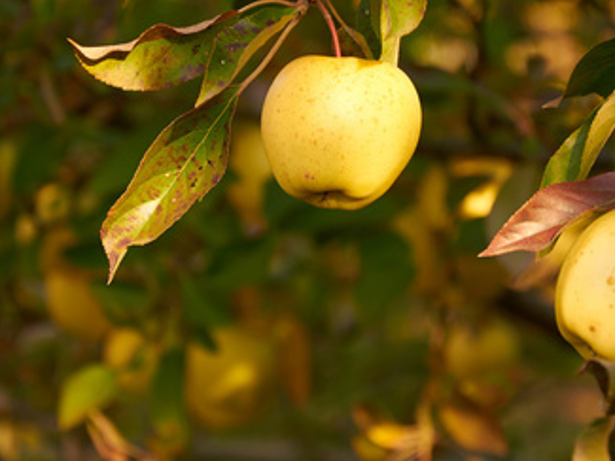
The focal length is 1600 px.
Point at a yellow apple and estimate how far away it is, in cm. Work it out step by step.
Pixel: (339, 129)
Edge pixels: (269, 161), (417, 93)
Size in pixels = √((417 - 269)² + (161 - 93)²) = 163 px
Actual size ≈ 7.3 cm
Depth = focal length · actual size / size in pixels = 1600 · 7.3 / 163 = 71.7 cm
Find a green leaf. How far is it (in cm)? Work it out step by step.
Pixel: (171, 178)
Edge pixels: (108, 280), (235, 95)
Size in pixels = √((235 - 108)² + (280 - 95)²) = 224 px
Actual size ≈ 10.1 cm
Depth = focal length · actual size / size in pixels = 1600 · 10.1 / 224 = 72.1 cm
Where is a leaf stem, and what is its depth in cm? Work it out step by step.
Pixel: (269, 53)
Edge pixels: (235, 97), (303, 12)
Size in pixels = √((303 - 235)² + (97 - 12)²) = 109 px
Actual size ≈ 4.9 cm
Depth = focal length · actual size / size in pixels = 1600 · 4.9 / 109 = 71.9 cm
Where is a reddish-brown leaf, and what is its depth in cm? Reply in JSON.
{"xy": [566, 208], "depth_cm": 69.2}
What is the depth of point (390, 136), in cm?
72.1
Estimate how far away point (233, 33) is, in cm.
72.3
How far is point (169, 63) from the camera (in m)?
0.720
